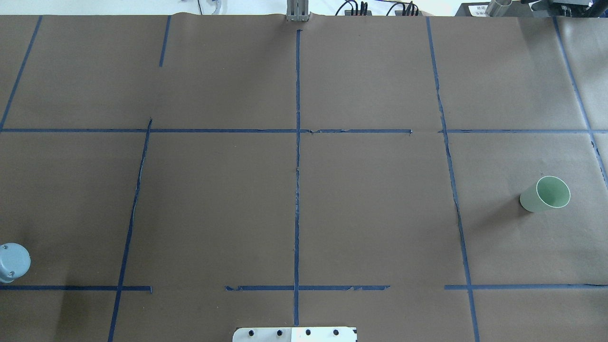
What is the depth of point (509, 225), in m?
0.810
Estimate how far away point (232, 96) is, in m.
0.940
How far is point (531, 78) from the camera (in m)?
0.970
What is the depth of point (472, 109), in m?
0.927
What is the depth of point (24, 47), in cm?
98.3
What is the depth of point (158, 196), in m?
0.827
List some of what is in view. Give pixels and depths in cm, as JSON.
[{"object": "green plastic cup", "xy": [550, 192], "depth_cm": 80.2}, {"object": "aluminium frame post", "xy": [297, 10], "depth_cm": 99.2}, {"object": "steel tumbler cup", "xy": [494, 9], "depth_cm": 107.8}]
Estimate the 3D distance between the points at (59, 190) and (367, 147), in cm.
79.6
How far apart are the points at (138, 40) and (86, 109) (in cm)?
26.0
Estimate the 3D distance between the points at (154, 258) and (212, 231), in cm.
14.2
